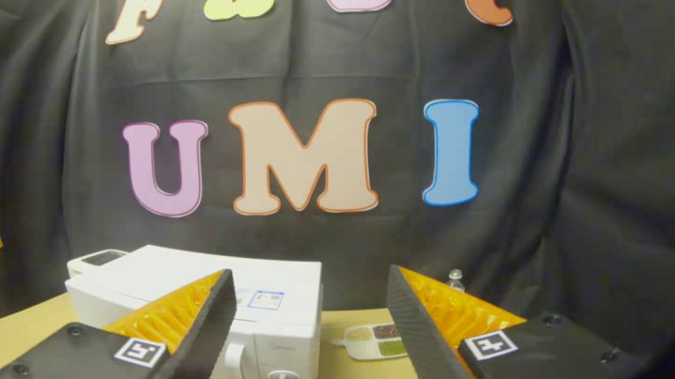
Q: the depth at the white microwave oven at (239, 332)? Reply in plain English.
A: 35.5 cm.
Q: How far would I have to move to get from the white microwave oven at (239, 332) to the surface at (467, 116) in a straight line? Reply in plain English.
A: Straight line: 74.6 cm.
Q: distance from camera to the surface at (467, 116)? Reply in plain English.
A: 72.6 cm.
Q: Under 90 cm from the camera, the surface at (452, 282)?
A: yes
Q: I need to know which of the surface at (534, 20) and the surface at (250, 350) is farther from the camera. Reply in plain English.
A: My answer is the surface at (534, 20).
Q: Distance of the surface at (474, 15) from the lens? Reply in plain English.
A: It's roughly 68.6 cm from the lens.
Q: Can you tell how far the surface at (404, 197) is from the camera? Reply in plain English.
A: 76.8 cm, roughly.
